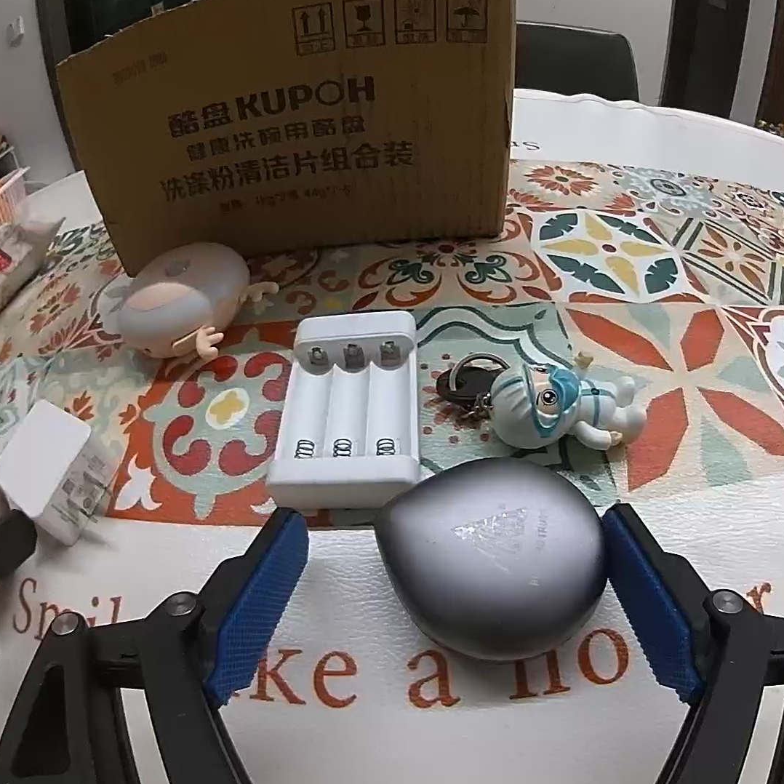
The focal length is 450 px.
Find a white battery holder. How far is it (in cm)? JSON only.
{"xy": [347, 419], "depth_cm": 14.7}
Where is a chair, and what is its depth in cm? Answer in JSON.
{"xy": [580, 62], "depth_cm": 60.2}
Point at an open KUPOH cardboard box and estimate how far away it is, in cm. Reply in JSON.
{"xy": [307, 132], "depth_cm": 17.4}
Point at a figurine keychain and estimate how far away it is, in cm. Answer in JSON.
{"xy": [550, 404], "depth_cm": 13.0}
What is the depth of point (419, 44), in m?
0.15
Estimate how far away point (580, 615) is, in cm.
9.2
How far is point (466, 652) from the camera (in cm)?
9.2
